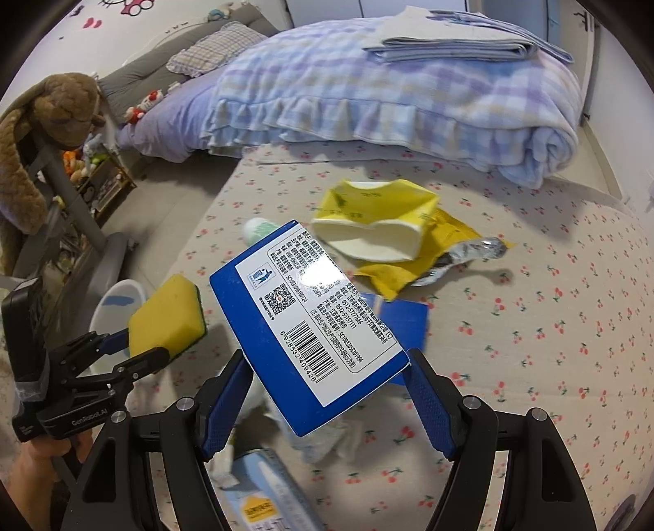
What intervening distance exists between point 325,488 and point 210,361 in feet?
0.55

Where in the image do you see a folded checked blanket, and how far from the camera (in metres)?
[388,100], 0.248 metres

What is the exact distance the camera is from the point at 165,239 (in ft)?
2.82

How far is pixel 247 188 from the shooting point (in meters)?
0.36

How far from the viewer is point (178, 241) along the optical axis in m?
0.82

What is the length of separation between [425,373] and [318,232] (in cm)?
19.9

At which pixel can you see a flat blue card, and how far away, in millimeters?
(403,322), 193 millimeters

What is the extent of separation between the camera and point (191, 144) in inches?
28.66

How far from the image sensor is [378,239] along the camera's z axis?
0.24 metres

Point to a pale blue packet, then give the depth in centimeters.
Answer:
(261,492), 12.9 centimeters

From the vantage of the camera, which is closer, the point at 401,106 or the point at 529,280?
the point at 529,280

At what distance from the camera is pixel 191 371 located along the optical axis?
0.23 metres

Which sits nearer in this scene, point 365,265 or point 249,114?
point 365,265

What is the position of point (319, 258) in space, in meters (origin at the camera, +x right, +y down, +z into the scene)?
(-0.003, -0.003, 0.117)

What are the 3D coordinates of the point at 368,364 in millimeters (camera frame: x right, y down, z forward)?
(16, 39, 93)

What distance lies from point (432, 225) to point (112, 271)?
106.2 cm

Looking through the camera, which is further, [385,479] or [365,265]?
[365,265]

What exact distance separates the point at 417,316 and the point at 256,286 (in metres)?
0.14

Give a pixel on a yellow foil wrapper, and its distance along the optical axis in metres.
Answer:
(446, 252), 0.209 metres

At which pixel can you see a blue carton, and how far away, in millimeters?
(310, 327), 102 millimeters

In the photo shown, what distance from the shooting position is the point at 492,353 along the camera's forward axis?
17.7 centimetres

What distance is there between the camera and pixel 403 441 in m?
0.16
